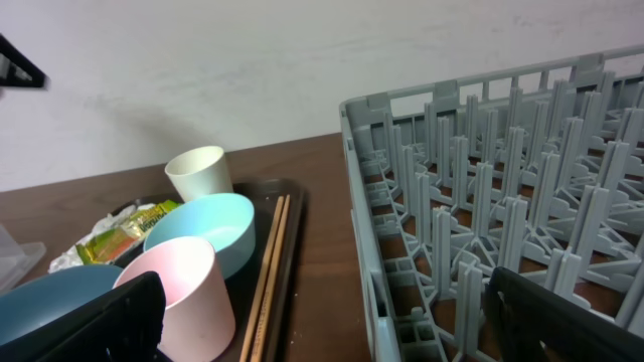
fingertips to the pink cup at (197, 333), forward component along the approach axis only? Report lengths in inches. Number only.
3.6
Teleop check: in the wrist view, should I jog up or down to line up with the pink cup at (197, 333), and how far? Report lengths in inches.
4.8 down
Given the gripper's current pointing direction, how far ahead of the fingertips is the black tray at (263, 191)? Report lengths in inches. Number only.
13.9
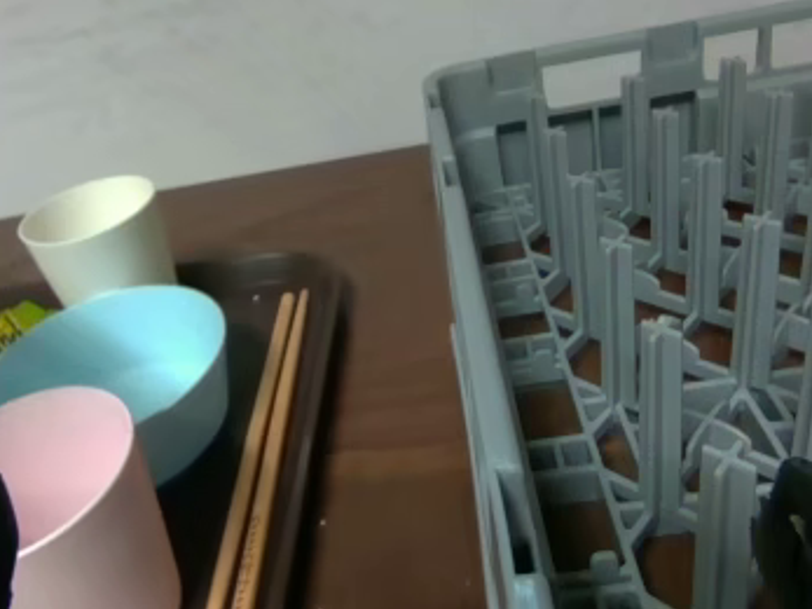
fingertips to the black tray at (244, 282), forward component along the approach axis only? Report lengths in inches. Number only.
13.9
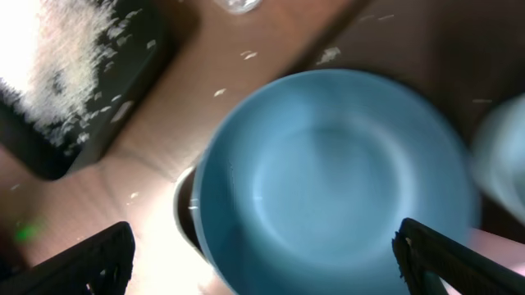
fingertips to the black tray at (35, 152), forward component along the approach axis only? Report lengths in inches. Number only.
6.4
